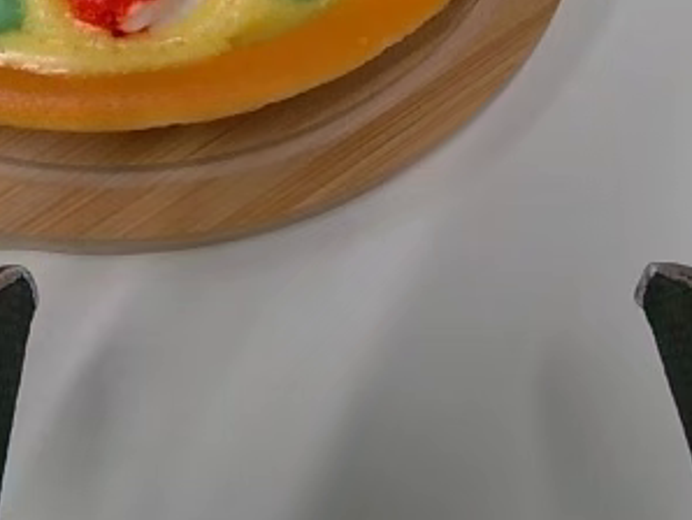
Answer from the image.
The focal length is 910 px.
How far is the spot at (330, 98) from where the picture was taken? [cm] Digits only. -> 15.2
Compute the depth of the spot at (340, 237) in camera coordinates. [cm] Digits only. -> 15.9
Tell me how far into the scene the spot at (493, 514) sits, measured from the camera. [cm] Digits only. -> 15.3
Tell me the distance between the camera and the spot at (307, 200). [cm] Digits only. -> 14.9
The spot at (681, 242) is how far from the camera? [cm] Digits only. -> 17.4
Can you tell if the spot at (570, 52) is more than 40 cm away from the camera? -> No
